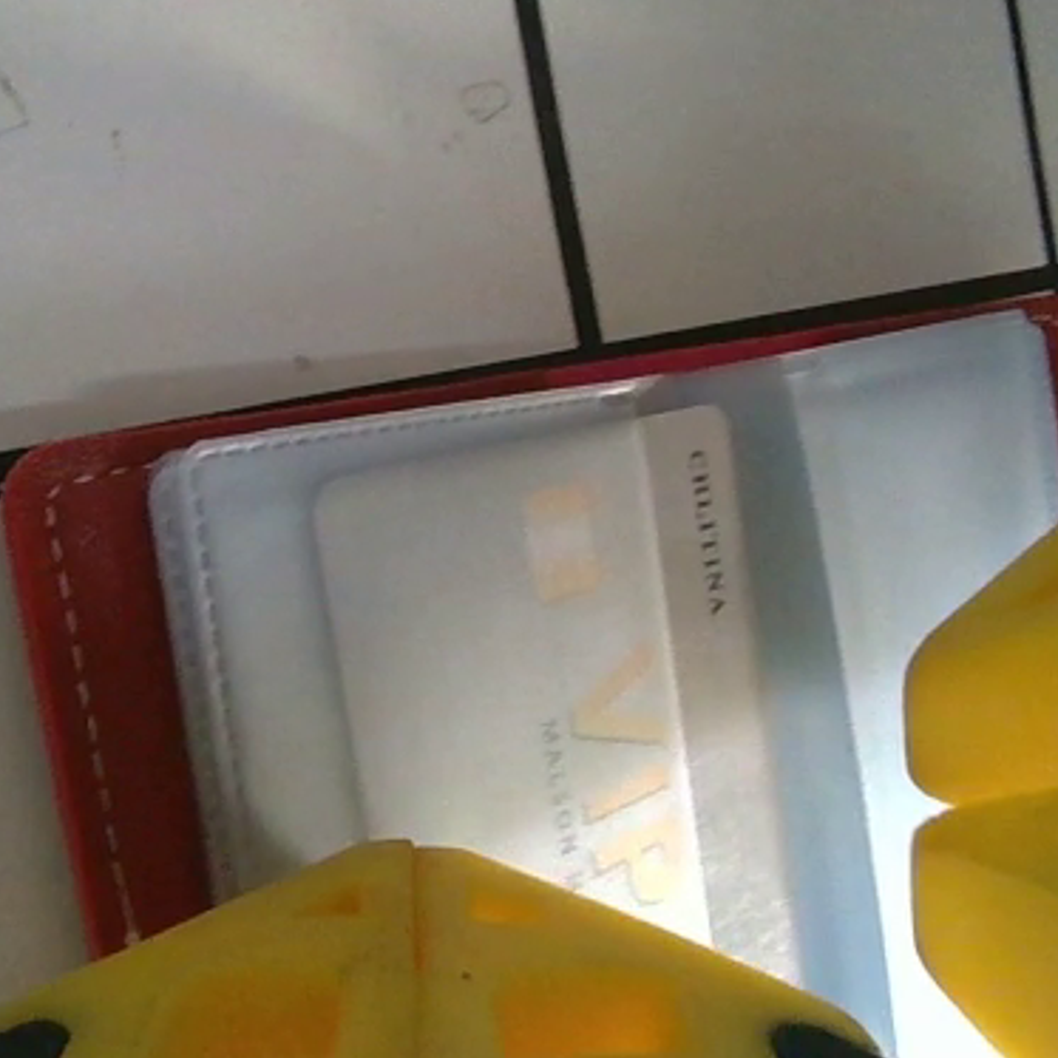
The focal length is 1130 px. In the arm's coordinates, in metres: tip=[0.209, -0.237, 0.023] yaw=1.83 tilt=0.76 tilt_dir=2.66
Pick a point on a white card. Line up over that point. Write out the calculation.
White card: at (534, 662)
Spot straight below the gripper: (316, 867)
Offset right in the picture: about 0.017 m
Offset up in the picture: about 0.019 m
Picture right, in the arm's axes = (cos(yaw), sin(yaw)) = (cos(1.83), sin(1.83)) = (-0.256, 0.967)
Picture up, in the arm's axes = (-sin(yaw), cos(yaw)) = (-0.967, -0.256)
Move = offset right * picture right + offset up * picture up = 0.017 * (-0.256, 0.967) + 0.019 * (-0.967, -0.256) = (-0.023, 0.012) m
Goal = tip + move = (0.209, -0.237) + (-0.023, 0.012) = (0.186, -0.225) m
Distance to move = sqrt((-0.023)^2 + 0.012^2) = 0.026 m
Lined up before moving (within 0.02 m)? 0.026 >= 0.02, so no
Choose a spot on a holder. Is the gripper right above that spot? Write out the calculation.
Holder: at (66, 690)
Spot straight below the gripper: (316, 867)
Offset right in the picture: about -0.025 m
Offset up in the picture: about 0.019 m
Picture right, in the arm's axes = (cos(yaw), sin(yaw)) = (cos(1.83), sin(1.83)) = (-0.256, 0.967)
Picture up, in the arm's axes = (-sin(yaw), cos(yaw)) = (-0.967, -0.256)
Move = offset right * picture right + offset up * picture up = -0.025 * (-0.256, 0.967) + 0.019 * (-0.967, -0.256) = (-0.012, -0.029) m
Goal = tip + move = (0.209, -0.237) + (-0.012, -0.029) = (0.197, -0.266) m
Distance to move = sqrt((-0.012)^2 + (-0.029)^2) = 0.031 m
Lined up (within 0.02 m)? 0.031 >= 0.02, so no
